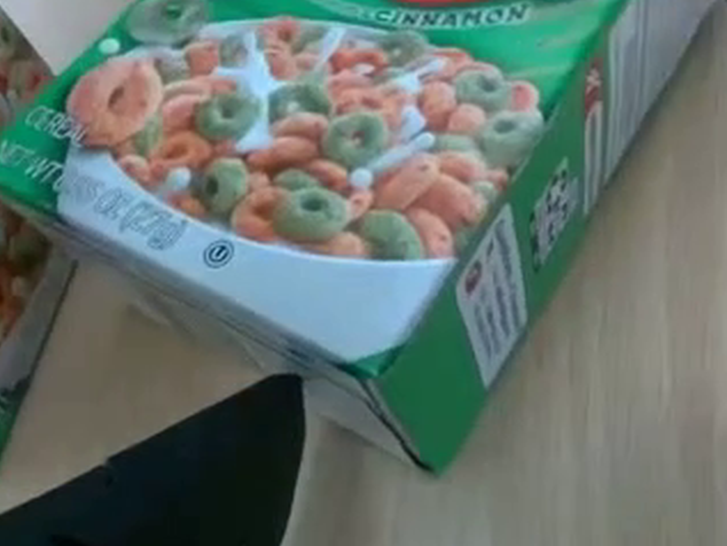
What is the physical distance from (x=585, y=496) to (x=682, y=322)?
0.113 feet

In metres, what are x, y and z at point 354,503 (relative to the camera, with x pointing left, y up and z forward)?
(0.001, -0.036, 0.118)

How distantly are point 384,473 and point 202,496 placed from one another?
4.5cm

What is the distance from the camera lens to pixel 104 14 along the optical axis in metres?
0.20

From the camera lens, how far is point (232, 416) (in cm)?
9.2

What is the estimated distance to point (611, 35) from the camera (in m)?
0.11

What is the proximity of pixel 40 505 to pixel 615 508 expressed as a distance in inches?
3.07

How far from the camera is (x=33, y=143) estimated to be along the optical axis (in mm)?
109

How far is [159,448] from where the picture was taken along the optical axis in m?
0.08

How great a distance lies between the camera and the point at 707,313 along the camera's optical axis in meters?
0.12

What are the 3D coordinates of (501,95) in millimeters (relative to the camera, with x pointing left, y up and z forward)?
(-18, 24, 97)

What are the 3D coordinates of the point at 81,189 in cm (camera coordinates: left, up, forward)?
(3.7, 1.1, 10.4)

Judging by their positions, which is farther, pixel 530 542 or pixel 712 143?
pixel 712 143

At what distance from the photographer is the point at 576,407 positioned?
11.7cm

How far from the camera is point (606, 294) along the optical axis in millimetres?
126

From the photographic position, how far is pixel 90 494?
0.07 metres

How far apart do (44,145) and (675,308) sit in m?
0.10

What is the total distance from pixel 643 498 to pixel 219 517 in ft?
0.21

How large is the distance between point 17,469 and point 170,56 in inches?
2.93
